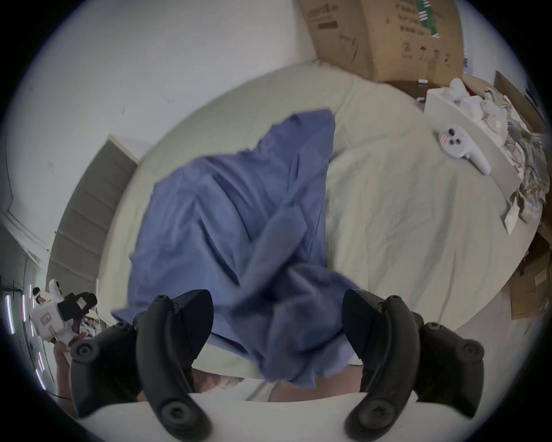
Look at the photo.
[request] For the surface at (315, 167) and the surface at (367, 259), whose distance to the camera is larger?
[reply] surface at (315, 167)
[request] Is the surface at (413, 213) set back farther from the camera than the surface at (310, 84)?
[reply] no
[request] Find the difference in distance from the camera, the surface at (157, 143) versus the surface at (239, 222). I need it in centimeters. Just the number.
[reply] 64.5
